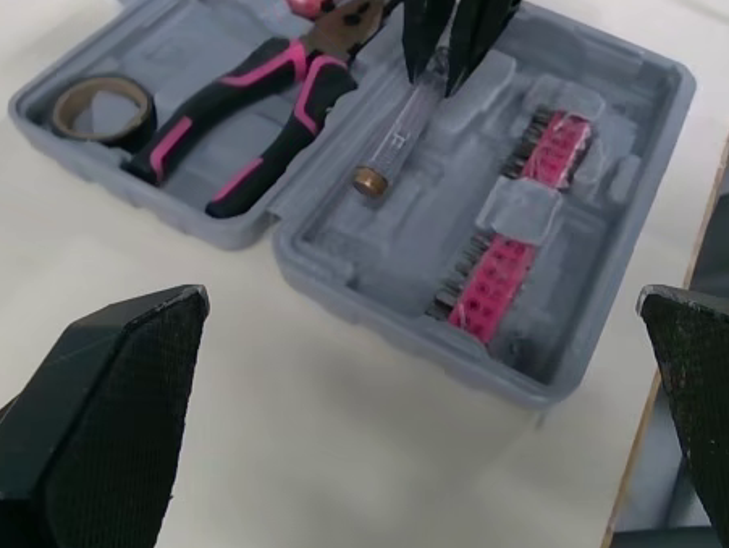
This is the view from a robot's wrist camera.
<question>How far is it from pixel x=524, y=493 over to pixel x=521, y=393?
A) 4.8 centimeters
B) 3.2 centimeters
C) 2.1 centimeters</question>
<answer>B</answer>
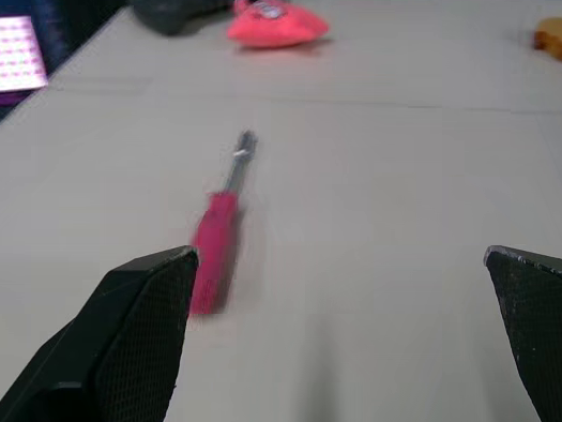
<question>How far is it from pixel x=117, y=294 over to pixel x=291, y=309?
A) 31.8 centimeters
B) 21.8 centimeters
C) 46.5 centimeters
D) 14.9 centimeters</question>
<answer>D</answer>
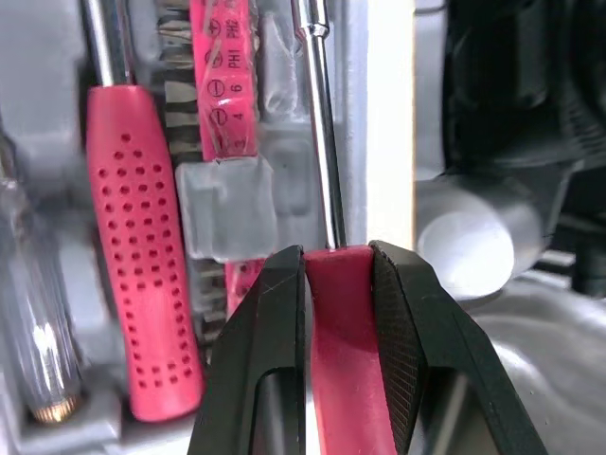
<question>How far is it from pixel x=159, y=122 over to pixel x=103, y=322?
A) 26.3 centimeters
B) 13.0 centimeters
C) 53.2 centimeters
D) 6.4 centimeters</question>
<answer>D</answer>
